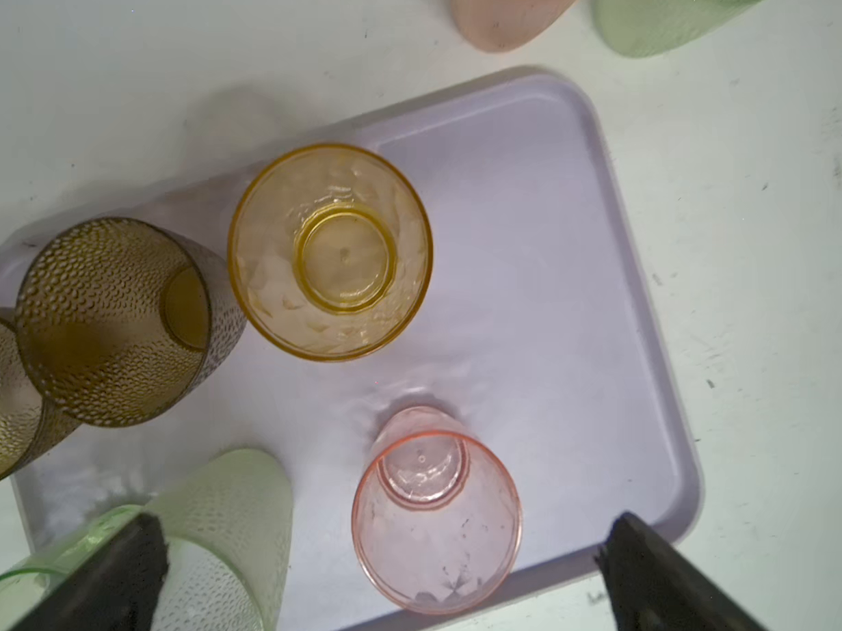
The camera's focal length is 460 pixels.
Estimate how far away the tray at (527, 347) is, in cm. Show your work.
True span ≈ 38.5 cm
Edges: (15, 491), (646, 295)
Span in pixels = sqrt((646 - 15)^2 + (491 - 295)^2) = 661 px
Depth = focal length * true span / span in pixels = 460 * 38.5 / 661 = 26.8 cm
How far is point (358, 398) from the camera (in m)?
0.28
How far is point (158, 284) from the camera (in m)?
0.27
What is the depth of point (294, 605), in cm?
27.6
